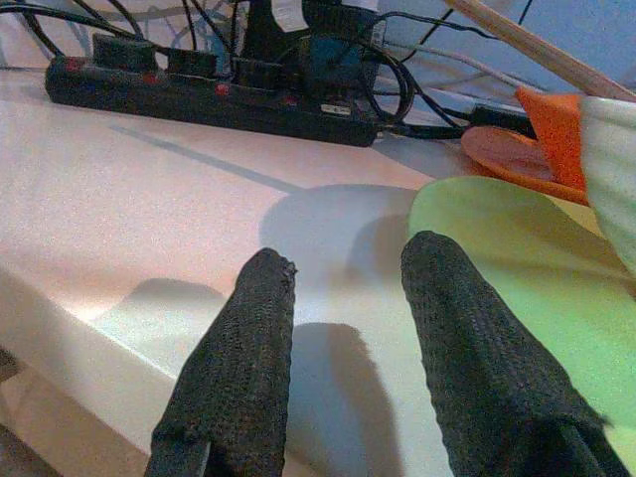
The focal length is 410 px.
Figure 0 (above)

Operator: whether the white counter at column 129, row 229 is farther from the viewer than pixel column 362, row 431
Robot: yes
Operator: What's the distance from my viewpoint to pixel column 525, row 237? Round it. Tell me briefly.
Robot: I'd say 0.20 meters.
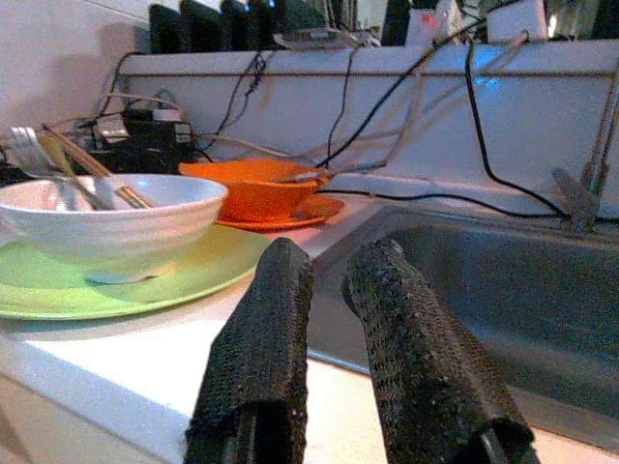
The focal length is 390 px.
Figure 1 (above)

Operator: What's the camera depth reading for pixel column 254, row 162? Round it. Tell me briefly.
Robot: It's 0.60 meters away.
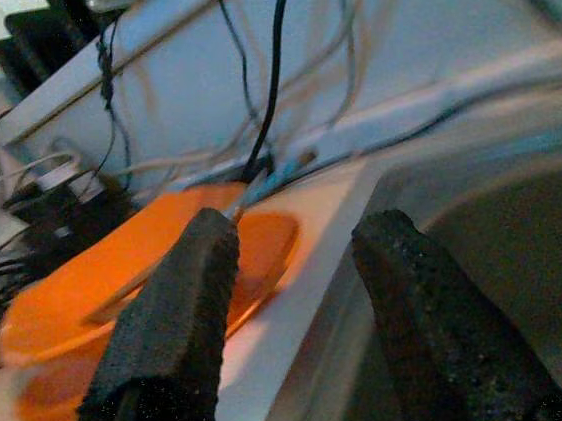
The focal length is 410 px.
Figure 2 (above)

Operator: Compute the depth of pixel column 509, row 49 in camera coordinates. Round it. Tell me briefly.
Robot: The depth is 0.31 meters.
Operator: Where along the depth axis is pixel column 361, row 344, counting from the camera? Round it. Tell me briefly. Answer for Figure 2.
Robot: Roughly 0.21 meters.
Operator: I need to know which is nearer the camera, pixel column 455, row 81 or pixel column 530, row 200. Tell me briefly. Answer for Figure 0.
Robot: Pixel column 530, row 200 is in front.
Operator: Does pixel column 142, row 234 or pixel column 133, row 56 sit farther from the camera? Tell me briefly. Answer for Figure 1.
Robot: Pixel column 133, row 56.
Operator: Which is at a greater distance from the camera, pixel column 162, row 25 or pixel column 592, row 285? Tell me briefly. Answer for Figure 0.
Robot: Farther: pixel column 162, row 25
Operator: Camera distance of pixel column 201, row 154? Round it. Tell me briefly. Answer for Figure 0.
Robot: The depth is 0.25 meters.
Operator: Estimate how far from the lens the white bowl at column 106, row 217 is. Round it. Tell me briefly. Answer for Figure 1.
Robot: The depth is 0.24 meters.
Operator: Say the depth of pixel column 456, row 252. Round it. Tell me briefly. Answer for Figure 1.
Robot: It's about 0.54 meters away.
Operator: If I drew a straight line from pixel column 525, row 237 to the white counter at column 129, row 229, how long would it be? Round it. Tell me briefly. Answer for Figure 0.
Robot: It comes to 0.18 meters.
